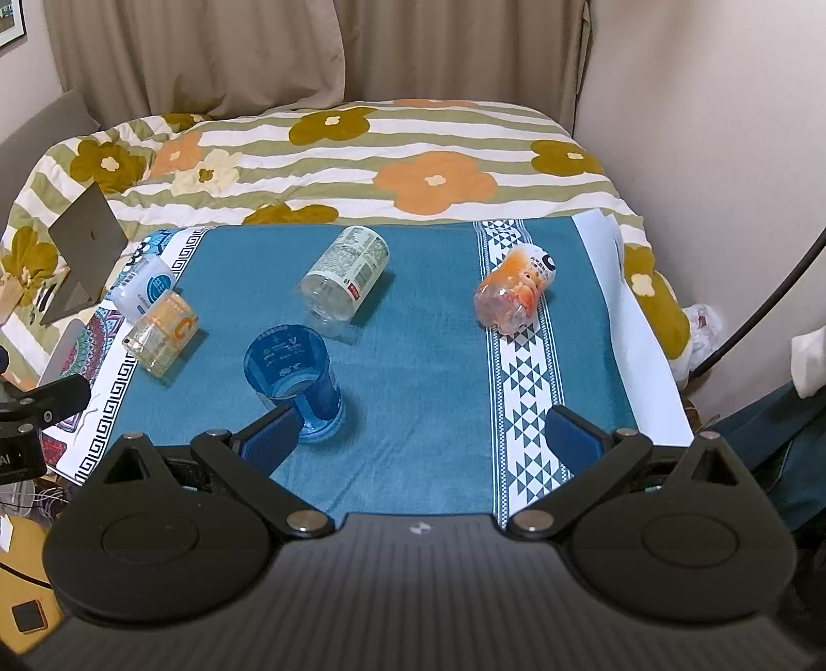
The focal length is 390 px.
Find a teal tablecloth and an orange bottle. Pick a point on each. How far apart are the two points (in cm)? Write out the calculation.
Teal tablecloth: at (424, 372), depth ≈ 35.8 cm
Orange bottle: at (517, 294), depth ≈ 34.4 cm
Gap across the image ≈ 11.1 cm
Depth gap = 35.8 − 34.4 = 1.4 cm
Total distance = √(gap across the image² + depth gap²) = √(11.1² + 1.4²) = 11.2 cm
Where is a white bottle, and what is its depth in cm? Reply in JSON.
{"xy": [145, 287], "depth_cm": 37.0}
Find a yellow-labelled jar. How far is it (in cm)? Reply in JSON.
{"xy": [163, 331], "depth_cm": 32.7}
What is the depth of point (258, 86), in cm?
122.5
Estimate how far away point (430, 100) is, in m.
1.24
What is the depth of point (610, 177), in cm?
111.1
